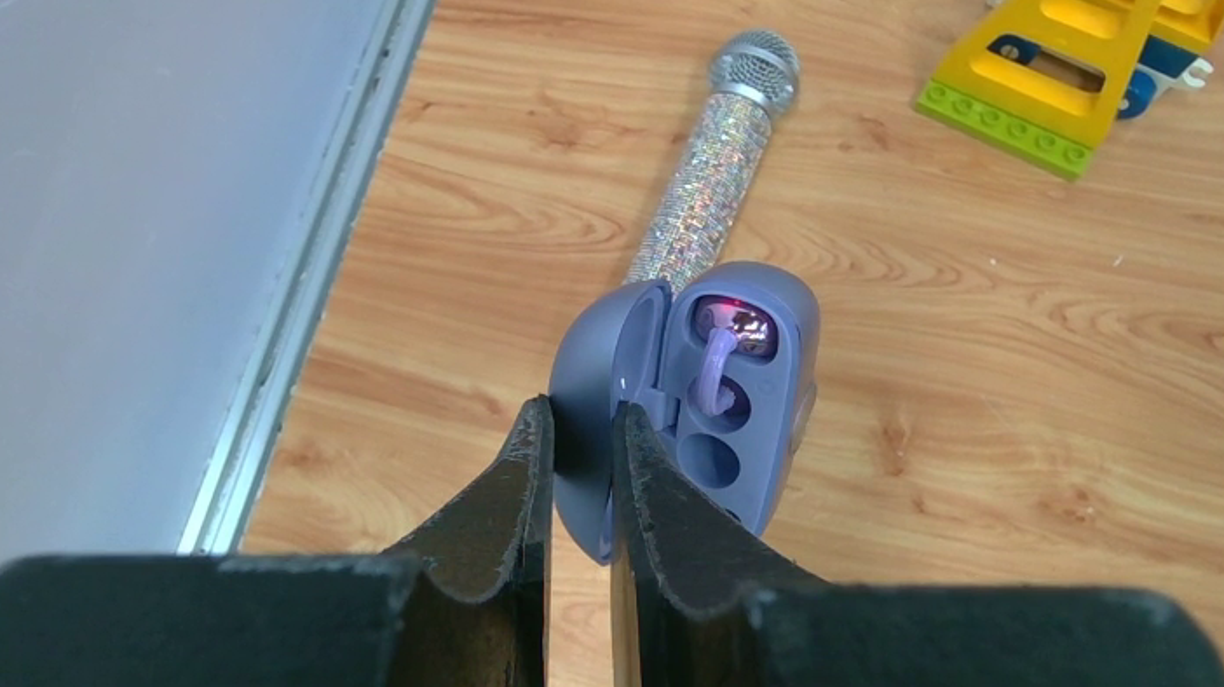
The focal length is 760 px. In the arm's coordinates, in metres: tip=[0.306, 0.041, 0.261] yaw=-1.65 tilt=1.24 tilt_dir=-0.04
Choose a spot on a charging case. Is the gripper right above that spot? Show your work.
Charging case: pixel (729, 396)
Spot straight below the gripper: (644, 531)
Offset right in the image ≈ 0.028 m
Offset up in the image ≈ 0.003 m
Image right, in the arm's axes = (cos(yaw), sin(yaw)) = (cos(-1.65), sin(-1.65)) = (-0.079, -0.997)
Image up, in the arm's axes = (-sin(yaw), cos(yaw)) = (0.997, -0.079)
Move = offset right × image right + offset up × image up = 0.028 × (-0.079, -0.997) + 0.003 × (0.997, -0.079) = (0.001, -0.028) m
Target = tip + move = (0.306, 0.041) + (0.001, -0.028) = (0.307, 0.013) m
Length of the move = √(0.001² + (-0.028)²) = 0.028 m
Lined up (within 0.02 m)? 0.028 ≥ 0.02, so no
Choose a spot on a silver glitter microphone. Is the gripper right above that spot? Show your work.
Silver glitter microphone: pixel (705, 185)
Spot straight below the gripper: (644, 531)
Offset right in the image ≈ 0.036 m
Offset up in the image ≈ 0.172 m
Image right, in the arm's axes = (cos(yaw), sin(yaw)) = (cos(-1.65), sin(-1.65)) = (-0.079, -0.997)
Image up, in the arm's axes = (-sin(yaw), cos(yaw)) = (0.997, -0.079)
Move = offset right × image right + offset up × image up = 0.036 × (-0.079, -0.997) + 0.172 × (0.997, -0.079) = (0.169, -0.049) m
Target = tip + move = (0.306, 0.041) + (0.169, -0.049) = (0.475, -0.008) m
Length of the move = √(0.169² + (-0.049)²) = 0.176 m
Lined up (within 0.02 m)? 0.176 ≥ 0.02, so no
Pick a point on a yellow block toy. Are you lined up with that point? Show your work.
Yellow block toy: pixel (1095, 27)
Spot straight below the gripper: (644, 531)
Offset right in the image ≈ 0.218 m
Offset up in the image ≈ 0.219 m
Image right, in the arm's axes = (cos(yaw), sin(yaw)) = (cos(-1.65), sin(-1.65)) = (-0.079, -0.997)
Image up, in the arm's axes = (-sin(yaw), cos(yaw)) = (0.997, -0.079)
Move = offset right × image right + offset up × image up = 0.218 × (-0.079, -0.997) + 0.219 × (0.997, -0.079) = (0.201, -0.235) m
Target = tip + move = (0.306, 0.041) + (0.201, -0.235) = (0.507, -0.194) m
Length of the move = √(0.201² + (-0.235)²) = 0.309 m
Lined up (within 0.02 m)? 0.309 ≥ 0.02, so no
